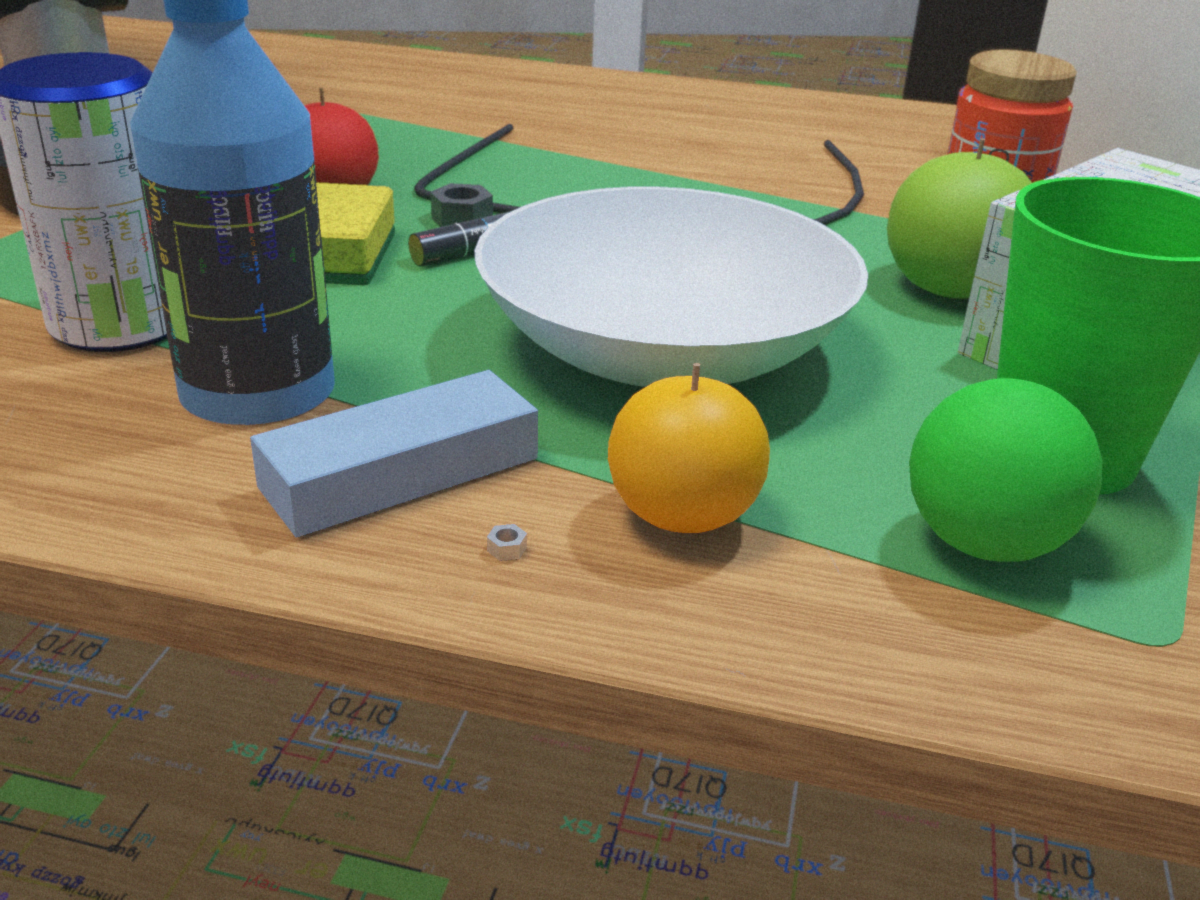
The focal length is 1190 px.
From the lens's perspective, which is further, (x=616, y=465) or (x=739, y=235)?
(x=739, y=235)

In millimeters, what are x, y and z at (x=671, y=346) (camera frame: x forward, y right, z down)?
(478, 29, -42)

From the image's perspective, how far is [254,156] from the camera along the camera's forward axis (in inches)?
17.57

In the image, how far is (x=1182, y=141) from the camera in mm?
670

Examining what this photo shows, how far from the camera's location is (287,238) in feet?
1.545

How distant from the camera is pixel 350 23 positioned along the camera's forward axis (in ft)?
11.775

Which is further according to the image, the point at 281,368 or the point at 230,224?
the point at 281,368

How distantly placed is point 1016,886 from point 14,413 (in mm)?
927

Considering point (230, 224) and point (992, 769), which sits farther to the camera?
point (230, 224)

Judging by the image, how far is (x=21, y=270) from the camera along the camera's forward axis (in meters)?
0.624

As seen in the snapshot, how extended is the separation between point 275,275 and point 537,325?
0.108 metres

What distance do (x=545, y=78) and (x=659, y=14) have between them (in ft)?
9.539

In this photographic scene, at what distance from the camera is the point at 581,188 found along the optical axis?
75.9cm

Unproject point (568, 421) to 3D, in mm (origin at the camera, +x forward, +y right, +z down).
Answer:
(515, -14, -12)

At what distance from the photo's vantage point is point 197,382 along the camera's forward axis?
19.52 inches

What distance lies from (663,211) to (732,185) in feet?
0.538

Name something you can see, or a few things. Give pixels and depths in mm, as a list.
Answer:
- bottle (233, 222): 455 mm

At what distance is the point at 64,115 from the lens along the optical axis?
489mm
